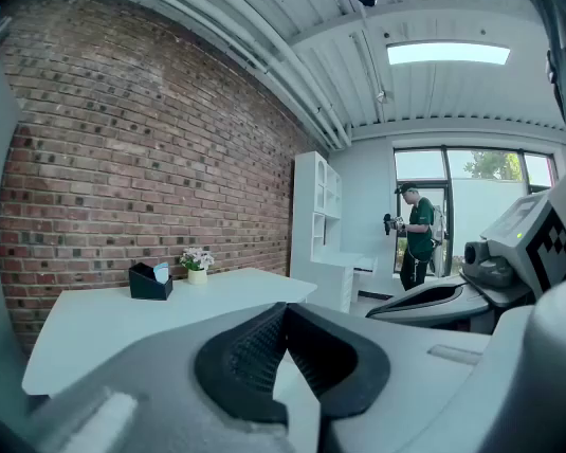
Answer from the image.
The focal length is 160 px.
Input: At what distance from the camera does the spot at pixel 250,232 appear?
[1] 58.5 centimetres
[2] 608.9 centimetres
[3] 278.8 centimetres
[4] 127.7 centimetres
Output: 4
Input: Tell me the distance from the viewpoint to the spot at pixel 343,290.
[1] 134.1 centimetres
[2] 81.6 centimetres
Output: 1
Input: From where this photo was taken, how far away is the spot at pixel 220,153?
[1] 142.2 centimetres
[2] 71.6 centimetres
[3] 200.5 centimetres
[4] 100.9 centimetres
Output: 4
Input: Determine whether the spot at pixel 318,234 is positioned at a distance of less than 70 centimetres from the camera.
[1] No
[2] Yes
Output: 1
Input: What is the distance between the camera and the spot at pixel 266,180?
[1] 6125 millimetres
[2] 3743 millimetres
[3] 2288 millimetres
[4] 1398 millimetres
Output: 4
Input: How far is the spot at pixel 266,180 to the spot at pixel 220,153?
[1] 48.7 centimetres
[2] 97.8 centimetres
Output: 1
